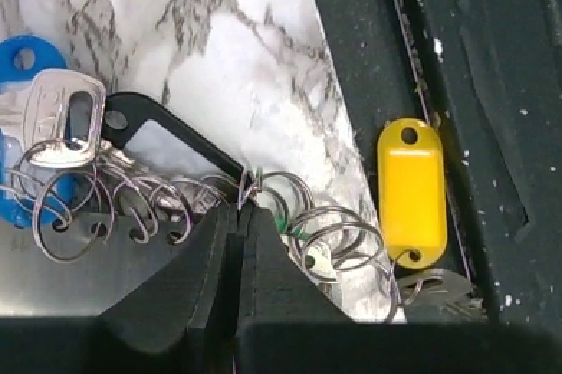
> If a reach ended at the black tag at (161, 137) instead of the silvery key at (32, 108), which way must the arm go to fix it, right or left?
Left
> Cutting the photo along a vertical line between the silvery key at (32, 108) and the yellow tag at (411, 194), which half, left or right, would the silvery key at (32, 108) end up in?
Left
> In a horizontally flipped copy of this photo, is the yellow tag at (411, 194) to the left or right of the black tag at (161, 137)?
Left
